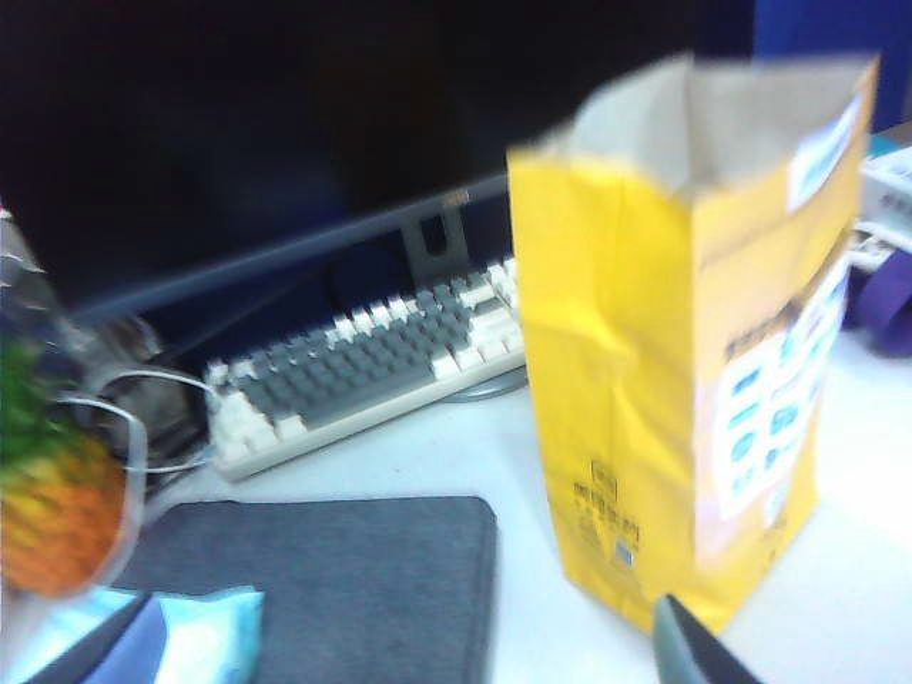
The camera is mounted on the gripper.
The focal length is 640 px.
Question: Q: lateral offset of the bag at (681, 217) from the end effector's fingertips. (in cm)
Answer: Approximately 7.8 cm right.

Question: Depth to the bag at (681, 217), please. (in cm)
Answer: It's roughly 21.3 cm from the lens.

